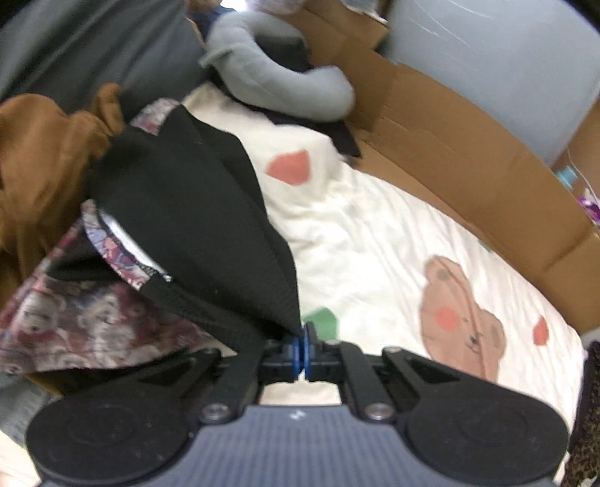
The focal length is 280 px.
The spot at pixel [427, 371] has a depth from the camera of 7.8 centimeters.
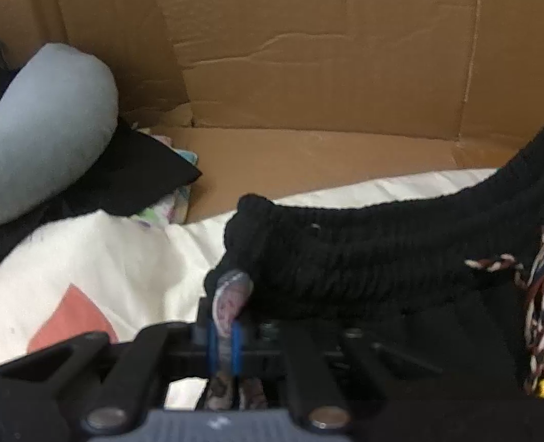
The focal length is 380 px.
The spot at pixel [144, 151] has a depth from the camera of 33.0 centimeters.
